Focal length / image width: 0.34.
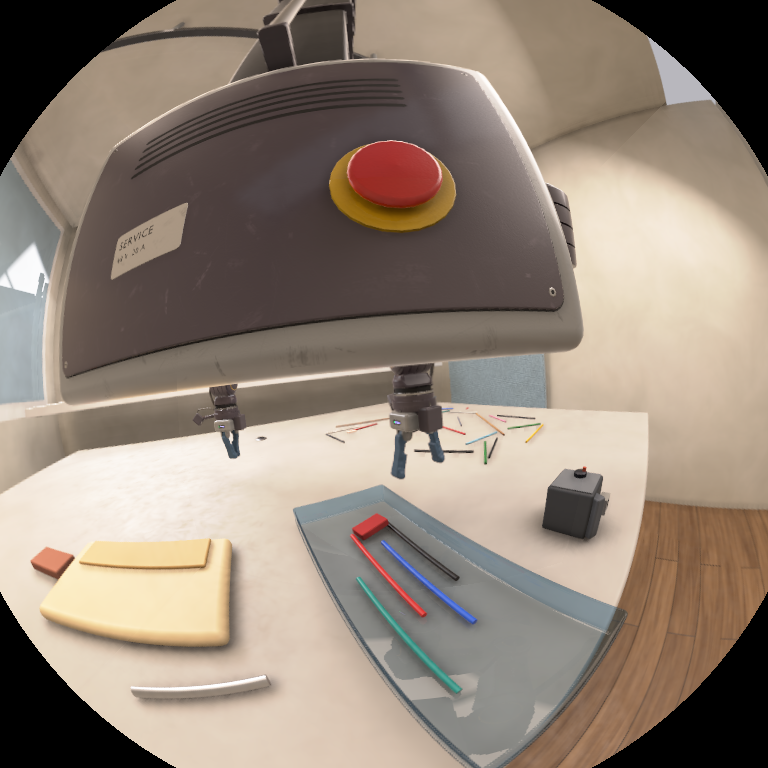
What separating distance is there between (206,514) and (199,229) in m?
0.530

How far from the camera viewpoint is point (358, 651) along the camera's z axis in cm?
14.8

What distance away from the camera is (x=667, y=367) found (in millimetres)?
874

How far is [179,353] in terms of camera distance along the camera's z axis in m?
0.077

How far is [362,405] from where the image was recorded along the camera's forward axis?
8.339 ft

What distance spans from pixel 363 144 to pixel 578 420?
1.017 m

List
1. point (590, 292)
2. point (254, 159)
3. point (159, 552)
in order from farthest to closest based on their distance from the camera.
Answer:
point (590, 292), point (159, 552), point (254, 159)

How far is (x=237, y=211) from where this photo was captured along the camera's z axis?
74 mm

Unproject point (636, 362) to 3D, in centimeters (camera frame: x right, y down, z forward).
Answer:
(150.5, -12.8, 105.1)

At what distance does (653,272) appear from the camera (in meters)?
0.847

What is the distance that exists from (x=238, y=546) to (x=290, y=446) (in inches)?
23.54

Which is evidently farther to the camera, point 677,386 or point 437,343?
point 677,386

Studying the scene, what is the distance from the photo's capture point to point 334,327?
0.266ft

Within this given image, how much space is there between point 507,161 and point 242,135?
0.408 ft

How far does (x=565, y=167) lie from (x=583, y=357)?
1389mm

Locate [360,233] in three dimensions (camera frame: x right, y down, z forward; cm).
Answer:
(-0.8, -5.1, 7.9)

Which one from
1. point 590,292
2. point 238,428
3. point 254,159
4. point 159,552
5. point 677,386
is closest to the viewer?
point 254,159

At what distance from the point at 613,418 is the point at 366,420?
108.7 centimetres

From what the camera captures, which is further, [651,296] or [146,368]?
[651,296]

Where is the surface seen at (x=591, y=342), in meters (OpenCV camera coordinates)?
(1.321, -0.264, 1.298)

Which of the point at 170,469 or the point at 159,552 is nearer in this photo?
the point at 159,552

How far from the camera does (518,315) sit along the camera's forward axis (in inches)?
3.36

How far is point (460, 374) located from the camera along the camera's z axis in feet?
7.186
